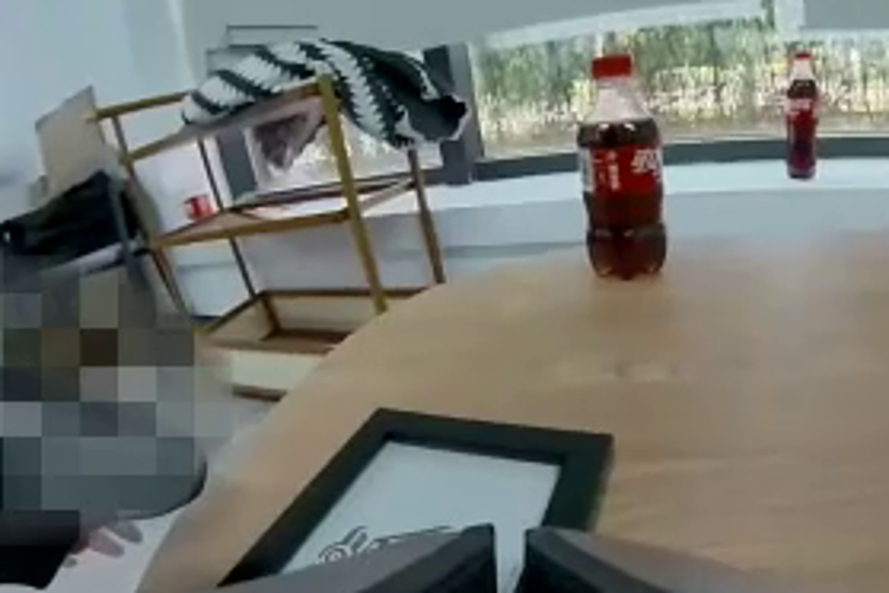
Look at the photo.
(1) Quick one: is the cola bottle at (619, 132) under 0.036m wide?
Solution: Nope.
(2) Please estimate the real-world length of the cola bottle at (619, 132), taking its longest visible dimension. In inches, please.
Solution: 6.3in.
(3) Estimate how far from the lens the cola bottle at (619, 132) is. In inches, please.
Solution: 12.3in.
